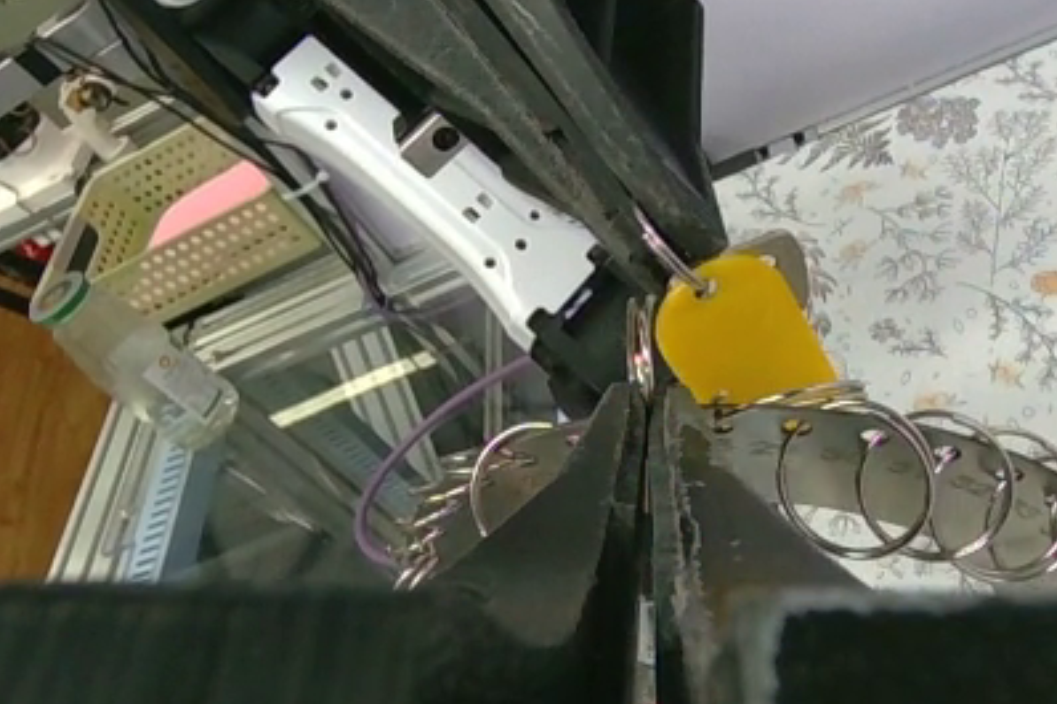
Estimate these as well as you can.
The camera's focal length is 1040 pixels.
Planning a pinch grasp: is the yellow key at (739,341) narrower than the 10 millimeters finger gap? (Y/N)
N.

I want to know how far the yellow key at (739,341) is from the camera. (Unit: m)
0.158 meters.

